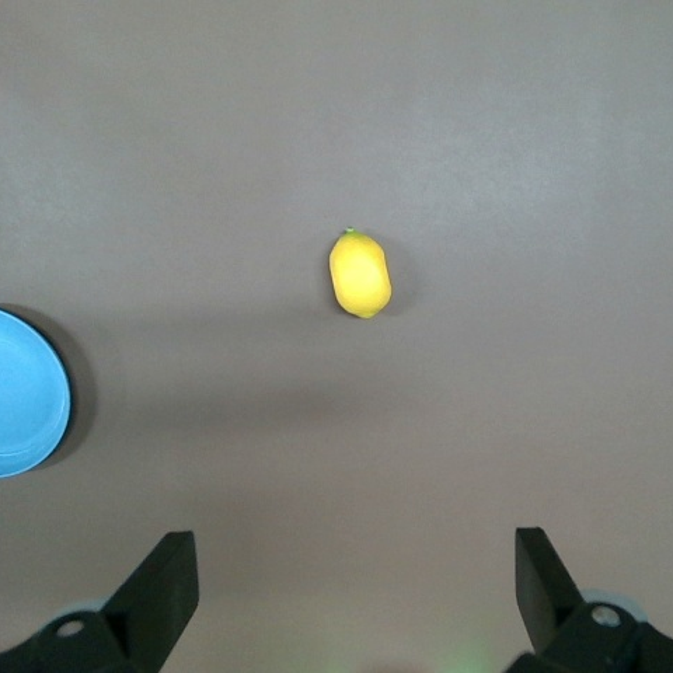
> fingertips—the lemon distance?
Distance from the claw tips to the lemon is estimated at 39 cm.
